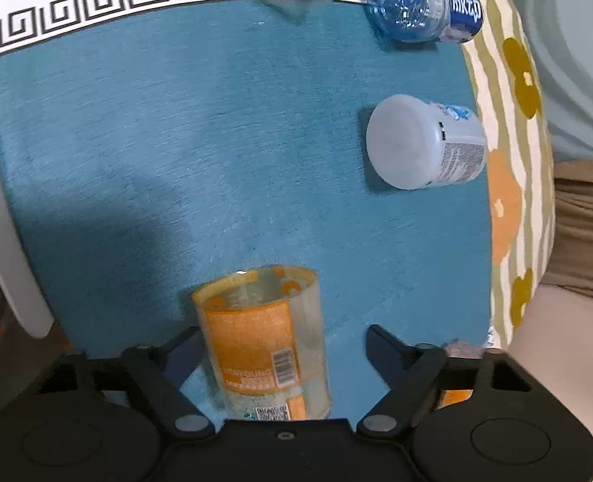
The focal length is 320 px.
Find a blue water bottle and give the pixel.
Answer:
(425,5)

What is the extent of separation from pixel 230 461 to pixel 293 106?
17.6 cm

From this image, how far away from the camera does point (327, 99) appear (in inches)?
7.38

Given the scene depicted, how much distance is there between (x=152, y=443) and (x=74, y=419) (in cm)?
2.1

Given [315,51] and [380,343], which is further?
[315,51]

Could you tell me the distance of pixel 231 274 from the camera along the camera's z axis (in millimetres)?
167

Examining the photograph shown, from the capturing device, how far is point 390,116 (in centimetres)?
17.7

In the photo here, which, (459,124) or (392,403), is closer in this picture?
(392,403)

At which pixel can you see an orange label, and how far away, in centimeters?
(263, 338), 11.6 centimeters

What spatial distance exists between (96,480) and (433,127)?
197mm

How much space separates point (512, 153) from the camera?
2.253 ft

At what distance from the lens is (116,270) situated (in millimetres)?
140

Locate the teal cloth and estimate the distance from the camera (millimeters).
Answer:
(207,142), 155 millimeters

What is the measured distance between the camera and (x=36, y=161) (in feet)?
0.363

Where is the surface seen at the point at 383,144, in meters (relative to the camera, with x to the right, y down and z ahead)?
(0.054, -0.060, 0.188)

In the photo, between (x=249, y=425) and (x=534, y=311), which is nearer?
(x=249, y=425)

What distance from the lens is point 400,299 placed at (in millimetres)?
248

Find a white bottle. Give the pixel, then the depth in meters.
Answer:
(425, 148), 0.164 meters

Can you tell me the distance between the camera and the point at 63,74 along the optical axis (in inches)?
4.30

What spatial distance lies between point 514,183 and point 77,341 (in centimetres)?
93.2

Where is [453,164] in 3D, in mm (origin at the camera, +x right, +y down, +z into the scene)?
(96, -47, 174)
